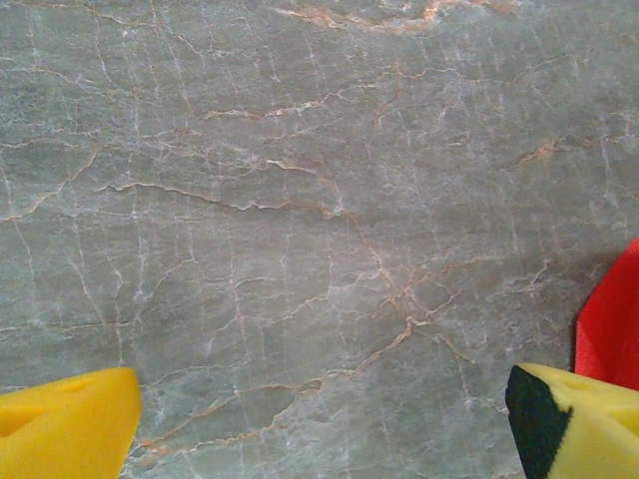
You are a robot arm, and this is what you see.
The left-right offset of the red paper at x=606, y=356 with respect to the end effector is one hundred seventy-nine millimetres to the right.
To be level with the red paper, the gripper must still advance one hundred twenty millimetres.
